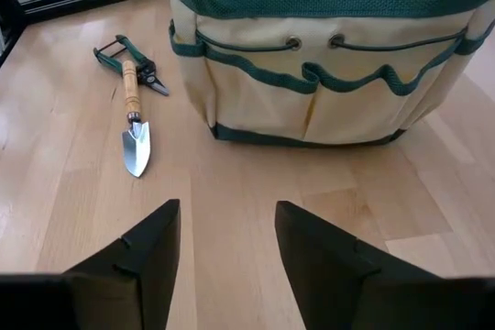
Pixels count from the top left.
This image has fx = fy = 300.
### The shears at column 137, row 58: left or right of the hand?
For the shears at column 137, row 58, it's left.

### The wooden-handled trowel at column 133, row 115: left or right of the hand?
For the wooden-handled trowel at column 133, row 115, it's left.

### how far up or down should you move the gripper, in its own frame, to line up on the shears at column 137, row 58?
Moving 5.1 cm up aligns it.

### How far ahead, along the approach direction, is the wooden-handled trowel at column 133, row 115 from the gripper fingers?
That'd be 23.5 cm.

### At what distance from the camera does the shears at column 137, row 58 appear?
Maybe 41.5 cm.

